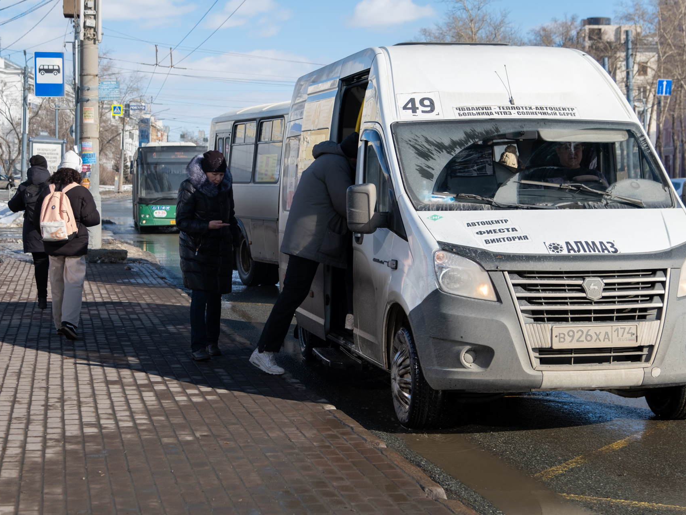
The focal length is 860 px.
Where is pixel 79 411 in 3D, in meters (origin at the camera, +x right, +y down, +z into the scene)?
(-1.74, 1.02, 5.68)

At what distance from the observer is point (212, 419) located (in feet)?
18.2

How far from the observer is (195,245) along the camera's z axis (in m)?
7.47

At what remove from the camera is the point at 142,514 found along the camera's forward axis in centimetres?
384

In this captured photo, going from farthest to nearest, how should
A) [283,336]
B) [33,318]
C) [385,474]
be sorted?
1. [33,318]
2. [283,336]
3. [385,474]

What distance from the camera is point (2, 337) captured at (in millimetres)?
8569

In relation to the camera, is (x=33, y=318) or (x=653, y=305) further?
(x=33, y=318)

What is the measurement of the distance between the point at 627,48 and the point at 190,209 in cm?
2924

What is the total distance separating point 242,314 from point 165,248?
462 inches

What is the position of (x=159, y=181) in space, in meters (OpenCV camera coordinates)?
(-6.12, -2.53, 28.60)

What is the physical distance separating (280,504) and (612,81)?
4155 mm

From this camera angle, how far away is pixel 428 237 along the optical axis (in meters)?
5.09

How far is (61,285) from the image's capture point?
8.67 metres

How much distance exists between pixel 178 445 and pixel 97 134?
13.7m

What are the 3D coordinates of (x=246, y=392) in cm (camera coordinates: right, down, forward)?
(-72, 100, 637)

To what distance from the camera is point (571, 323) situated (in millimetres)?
4898

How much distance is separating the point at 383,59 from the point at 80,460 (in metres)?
3.46

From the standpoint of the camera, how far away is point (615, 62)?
56854 millimetres

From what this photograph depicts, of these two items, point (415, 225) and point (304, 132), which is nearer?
point (415, 225)

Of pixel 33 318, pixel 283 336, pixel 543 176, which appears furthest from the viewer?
pixel 33 318

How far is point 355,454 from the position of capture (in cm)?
482

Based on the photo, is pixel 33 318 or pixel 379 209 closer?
pixel 379 209

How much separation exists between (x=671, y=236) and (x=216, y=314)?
13.2 feet
